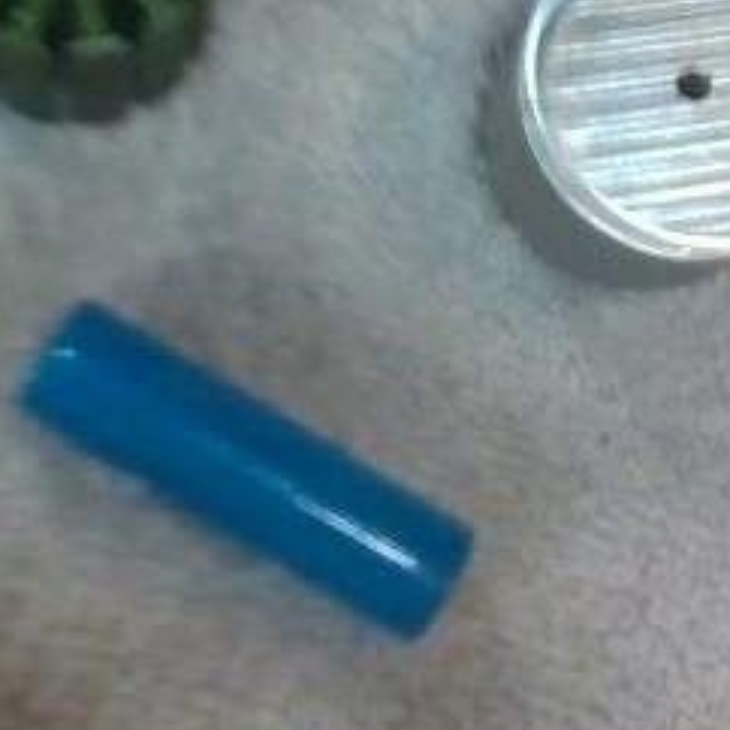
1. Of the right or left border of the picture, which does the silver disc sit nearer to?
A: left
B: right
B
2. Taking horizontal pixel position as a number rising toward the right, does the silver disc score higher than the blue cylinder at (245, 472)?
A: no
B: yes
B
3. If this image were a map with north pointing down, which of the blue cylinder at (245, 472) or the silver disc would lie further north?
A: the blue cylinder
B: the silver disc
A
